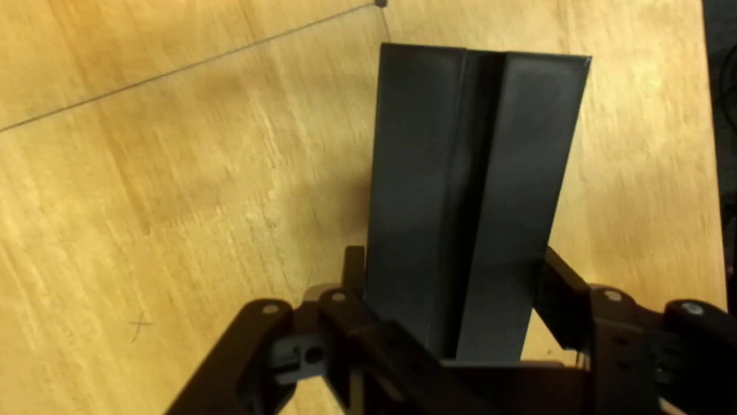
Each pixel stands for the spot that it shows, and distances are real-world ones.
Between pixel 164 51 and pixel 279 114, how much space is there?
6.1 cm

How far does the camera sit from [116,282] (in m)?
0.23

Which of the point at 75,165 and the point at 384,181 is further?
the point at 75,165

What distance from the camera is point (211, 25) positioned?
0.20 metres

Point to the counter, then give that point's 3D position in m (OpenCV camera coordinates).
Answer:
[173, 230], at (-0.105, 0.011, 0.225)

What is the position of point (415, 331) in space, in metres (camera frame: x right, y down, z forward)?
(0.017, 0.046, 0.161)

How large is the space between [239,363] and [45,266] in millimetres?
203

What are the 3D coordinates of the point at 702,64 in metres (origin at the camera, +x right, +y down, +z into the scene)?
(0.157, -0.069, 0.200)

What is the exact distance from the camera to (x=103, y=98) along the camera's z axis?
0.21 meters

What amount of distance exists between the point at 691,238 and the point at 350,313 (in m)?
0.20

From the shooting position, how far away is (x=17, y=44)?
0.20m

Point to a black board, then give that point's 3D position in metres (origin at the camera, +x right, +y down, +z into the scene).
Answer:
(466, 196), at (0.035, -0.005, 0.153)

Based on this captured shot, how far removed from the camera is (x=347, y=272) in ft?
0.46

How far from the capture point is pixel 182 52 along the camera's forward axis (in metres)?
0.20

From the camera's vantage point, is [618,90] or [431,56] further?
[618,90]

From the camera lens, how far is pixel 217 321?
0.24m

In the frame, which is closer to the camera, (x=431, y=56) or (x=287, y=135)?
(x=431, y=56)

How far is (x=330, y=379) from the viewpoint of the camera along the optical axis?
0.12 m

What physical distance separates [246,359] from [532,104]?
11.1 cm
